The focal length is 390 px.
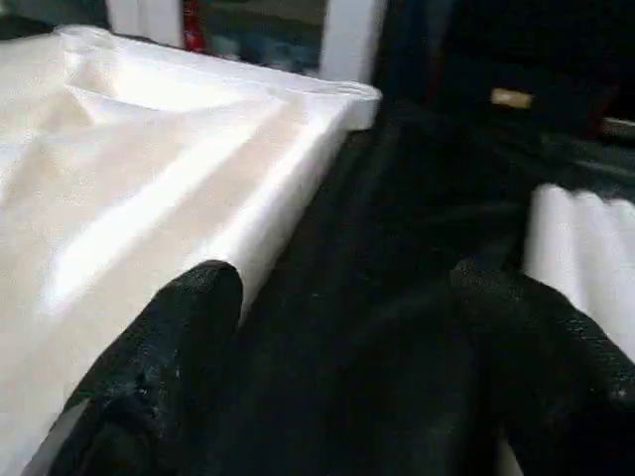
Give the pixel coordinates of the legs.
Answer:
(584, 238)

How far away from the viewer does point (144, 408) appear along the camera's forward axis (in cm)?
6.0

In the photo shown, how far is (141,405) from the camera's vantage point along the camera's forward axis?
0.06 metres

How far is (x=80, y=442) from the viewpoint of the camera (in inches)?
2.08

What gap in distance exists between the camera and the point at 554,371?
6.7cm

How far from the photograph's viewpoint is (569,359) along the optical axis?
0.215 feet

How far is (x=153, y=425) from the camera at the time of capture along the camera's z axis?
0.06 m

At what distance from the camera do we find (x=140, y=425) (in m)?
0.06

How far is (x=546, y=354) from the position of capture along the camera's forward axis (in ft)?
0.23
